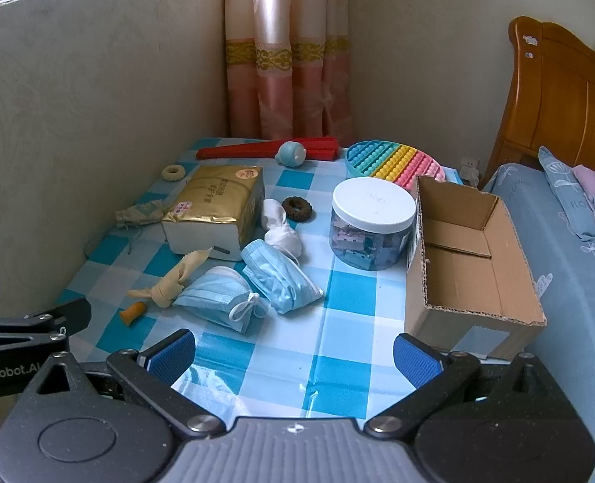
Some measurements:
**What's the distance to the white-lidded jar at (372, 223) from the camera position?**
309 mm.

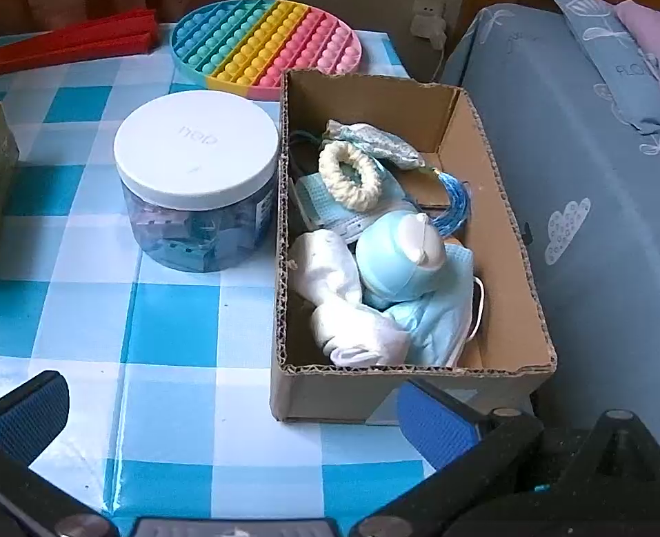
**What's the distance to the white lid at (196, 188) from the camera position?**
259 mm.

